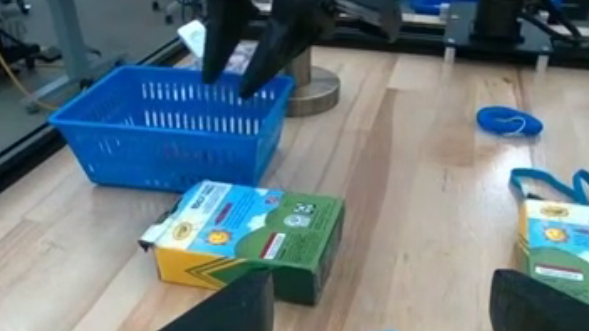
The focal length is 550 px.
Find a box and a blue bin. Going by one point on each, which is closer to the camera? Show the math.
Box: at (237, 231), depth ~ 31.9 cm
Blue bin: at (161, 131), depth ~ 35.7 cm
Comparison: 31.9 < 35.7
Closer: box
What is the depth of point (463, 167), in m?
0.44
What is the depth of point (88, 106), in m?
0.41
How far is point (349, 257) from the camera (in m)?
0.34
